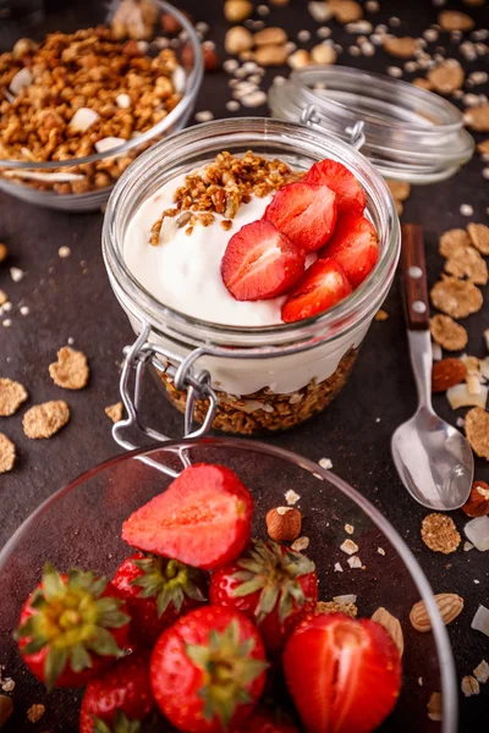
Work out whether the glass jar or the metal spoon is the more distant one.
metal spoon

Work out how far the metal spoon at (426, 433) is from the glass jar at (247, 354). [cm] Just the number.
10.4

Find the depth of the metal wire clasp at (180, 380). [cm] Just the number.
38.7

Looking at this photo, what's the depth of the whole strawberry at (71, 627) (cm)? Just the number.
34.5

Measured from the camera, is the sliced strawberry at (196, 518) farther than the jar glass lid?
no

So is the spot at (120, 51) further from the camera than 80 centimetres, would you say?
no

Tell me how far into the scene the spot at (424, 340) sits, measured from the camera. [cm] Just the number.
47.7

